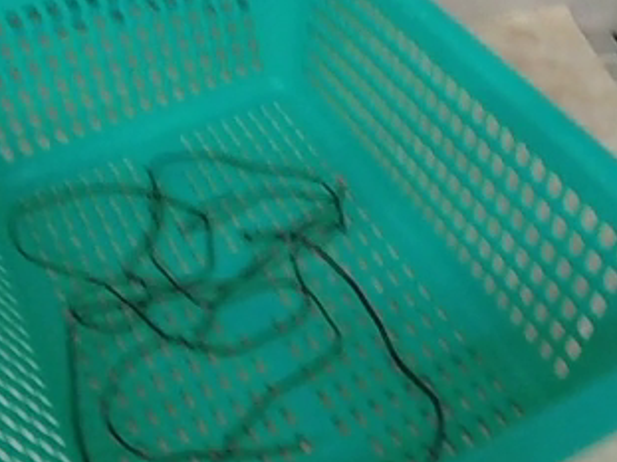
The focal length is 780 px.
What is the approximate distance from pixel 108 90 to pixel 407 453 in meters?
0.271

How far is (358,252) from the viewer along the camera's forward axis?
0.404 m

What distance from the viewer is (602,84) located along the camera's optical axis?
1.622ft

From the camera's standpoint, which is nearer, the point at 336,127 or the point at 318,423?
the point at 318,423

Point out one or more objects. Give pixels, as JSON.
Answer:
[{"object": "black cable", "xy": [213, 306]}]

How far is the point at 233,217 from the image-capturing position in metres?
0.427

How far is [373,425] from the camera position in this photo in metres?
0.337

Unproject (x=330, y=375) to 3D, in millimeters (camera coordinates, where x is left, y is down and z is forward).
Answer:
(-10, 66, 356)

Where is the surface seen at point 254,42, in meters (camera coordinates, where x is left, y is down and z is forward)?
(0.033, -0.116, 0.484)

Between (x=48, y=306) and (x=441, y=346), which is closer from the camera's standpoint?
(x=441, y=346)

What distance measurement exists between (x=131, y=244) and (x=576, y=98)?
0.934ft

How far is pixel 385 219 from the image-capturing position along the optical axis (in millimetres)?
418

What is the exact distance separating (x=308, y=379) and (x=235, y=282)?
0.226ft

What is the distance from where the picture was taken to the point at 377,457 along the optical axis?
32.7cm

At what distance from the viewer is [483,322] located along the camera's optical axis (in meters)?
0.366

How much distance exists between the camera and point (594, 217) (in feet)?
0.993

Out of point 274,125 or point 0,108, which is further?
point 274,125

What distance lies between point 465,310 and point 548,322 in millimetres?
48
